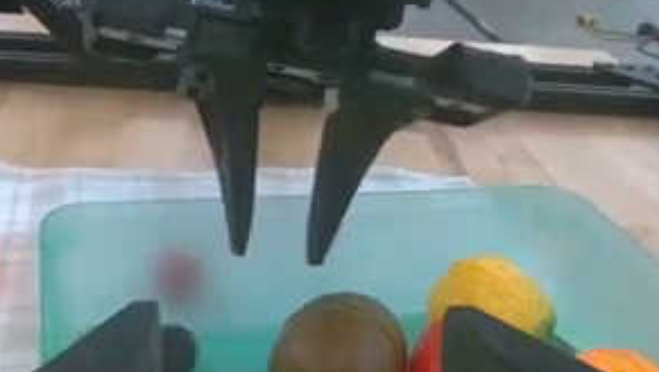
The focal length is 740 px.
camera depth of the surface at 150,75 (cm)	60.2
camera depth of the surface at 608,85 (cm)	71.6
camera depth of the surface at 195,175 (cm)	48.5
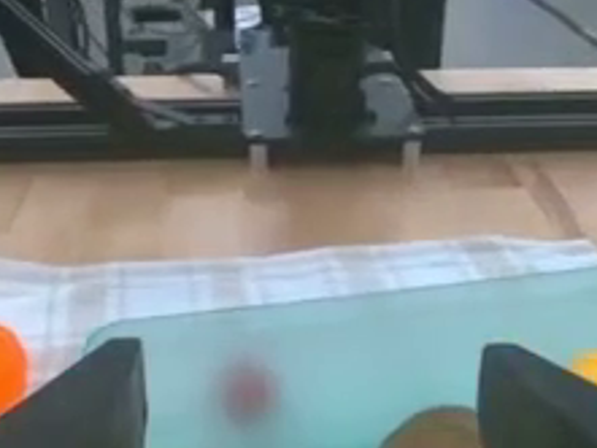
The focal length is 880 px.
camera depth of the surface at 471,311 (cm)	34.9
camera depth of the surface at 290,55 (cm)	62.8
camera depth of the surface at 158,125 (cm)	61.6
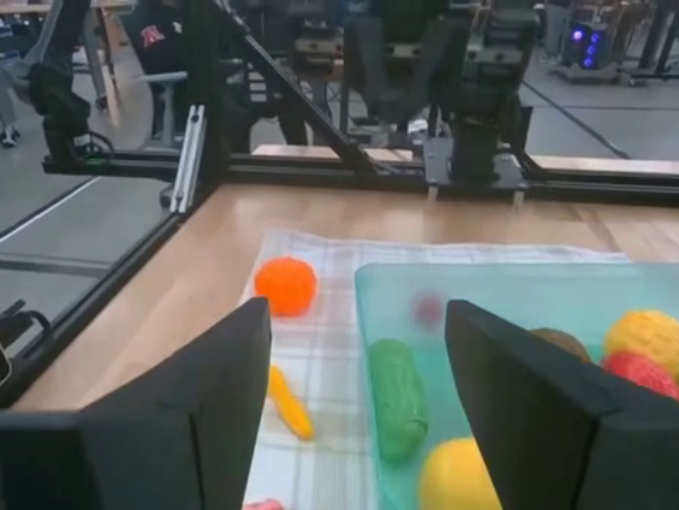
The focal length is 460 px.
camera depth of the surface at 463,471 (cm)	21.6
camera depth of the surface at 512,347 (cm)	8.1
camera depth of the surface at 47,170 (cm)	68.6
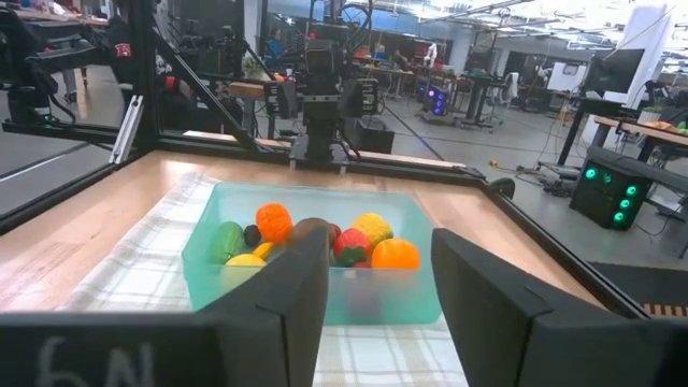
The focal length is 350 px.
camera depth of the surface at 565,16 (cm)	435.1
camera depth of the surface at 253,247 (cm)	42.5
camera depth of the surface at 315,113 (cm)	60.0
